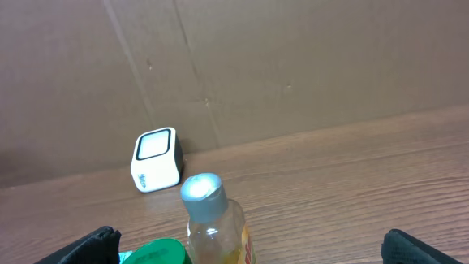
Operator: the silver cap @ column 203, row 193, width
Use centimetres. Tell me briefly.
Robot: Width-wise, the silver cap @ column 203, row 193 comes in at 2.9 centimetres.
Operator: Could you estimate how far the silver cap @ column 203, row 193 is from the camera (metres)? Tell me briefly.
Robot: From the viewpoint of this photo, the silver cap @ column 203, row 193 is 0.183 metres away.
